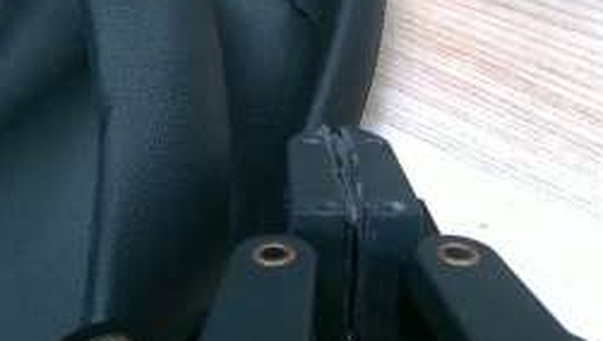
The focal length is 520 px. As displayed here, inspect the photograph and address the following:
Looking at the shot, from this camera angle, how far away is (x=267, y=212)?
0.123m

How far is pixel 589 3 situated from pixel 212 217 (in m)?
0.120

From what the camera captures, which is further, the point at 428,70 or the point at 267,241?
the point at 428,70

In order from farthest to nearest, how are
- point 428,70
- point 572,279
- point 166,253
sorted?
1. point 428,70
2. point 572,279
3. point 166,253

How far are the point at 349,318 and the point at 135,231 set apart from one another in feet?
0.119

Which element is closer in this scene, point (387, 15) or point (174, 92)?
point (174, 92)

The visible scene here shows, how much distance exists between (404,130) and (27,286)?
4.07 inches

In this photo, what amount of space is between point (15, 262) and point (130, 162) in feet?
0.251

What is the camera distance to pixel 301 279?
2.66 inches

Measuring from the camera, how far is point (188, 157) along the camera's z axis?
8.3 cm

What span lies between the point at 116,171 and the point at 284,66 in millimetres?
73

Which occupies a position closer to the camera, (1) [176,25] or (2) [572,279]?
(1) [176,25]

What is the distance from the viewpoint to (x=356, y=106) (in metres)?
0.124

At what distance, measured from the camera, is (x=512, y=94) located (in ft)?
0.444

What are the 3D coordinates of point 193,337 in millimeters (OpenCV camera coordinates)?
(-13, 20, 63)

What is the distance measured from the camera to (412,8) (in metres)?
0.149

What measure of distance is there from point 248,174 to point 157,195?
0.051 metres

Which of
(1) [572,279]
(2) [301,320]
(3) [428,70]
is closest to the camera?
(2) [301,320]

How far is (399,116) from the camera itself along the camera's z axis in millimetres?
139

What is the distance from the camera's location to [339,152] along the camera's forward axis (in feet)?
0.322

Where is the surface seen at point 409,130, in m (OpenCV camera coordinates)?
(0.028, -0.010, 0.137)

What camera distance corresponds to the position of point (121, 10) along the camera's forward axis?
8.3cm

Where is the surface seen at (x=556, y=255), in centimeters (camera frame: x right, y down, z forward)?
(5.8, 1.9, 12.1)
